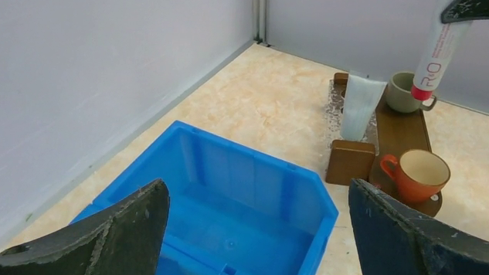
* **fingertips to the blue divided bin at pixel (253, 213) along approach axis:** 5.9 in
